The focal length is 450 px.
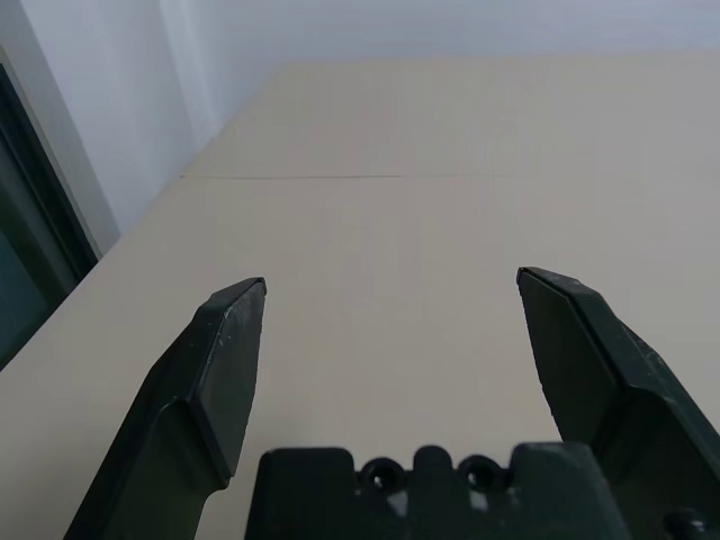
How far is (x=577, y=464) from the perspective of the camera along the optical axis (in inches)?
2.40

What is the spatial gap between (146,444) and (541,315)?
8.7cm

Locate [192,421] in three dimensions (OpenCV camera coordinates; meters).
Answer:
(-0.030, 0.027, 0.079)

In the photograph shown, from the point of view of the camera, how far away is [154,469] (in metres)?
0.071

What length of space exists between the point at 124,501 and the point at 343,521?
0.033m

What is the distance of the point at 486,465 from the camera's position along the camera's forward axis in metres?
0.063

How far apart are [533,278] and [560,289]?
0.040ft

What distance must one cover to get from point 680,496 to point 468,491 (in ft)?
0.110

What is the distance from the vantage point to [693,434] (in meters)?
0.064

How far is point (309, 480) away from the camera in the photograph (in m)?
0.061

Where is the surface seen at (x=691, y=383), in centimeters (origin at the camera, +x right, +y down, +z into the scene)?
(19.1, 6.4, 25.4)

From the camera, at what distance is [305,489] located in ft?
0.196

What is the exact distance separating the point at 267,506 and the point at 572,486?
1.60 inches

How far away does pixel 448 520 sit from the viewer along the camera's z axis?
0.056 meters

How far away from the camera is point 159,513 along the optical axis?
0.235 ft

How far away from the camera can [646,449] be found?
0.072 meters

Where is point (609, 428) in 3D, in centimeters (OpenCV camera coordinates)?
(4.4, 2.8, 7.8)

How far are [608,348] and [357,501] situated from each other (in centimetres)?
5.3
